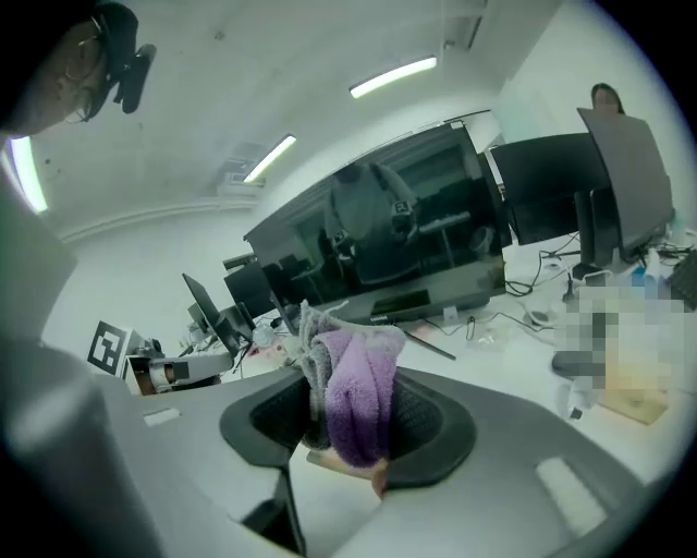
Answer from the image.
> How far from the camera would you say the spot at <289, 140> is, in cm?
198.0 cm
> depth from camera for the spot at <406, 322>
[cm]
51.1 cm
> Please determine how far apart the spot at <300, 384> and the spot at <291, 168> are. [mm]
3960 mm
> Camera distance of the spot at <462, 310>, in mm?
439 mm
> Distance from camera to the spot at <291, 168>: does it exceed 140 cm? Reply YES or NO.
YES
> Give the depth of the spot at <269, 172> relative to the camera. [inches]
123.5 in
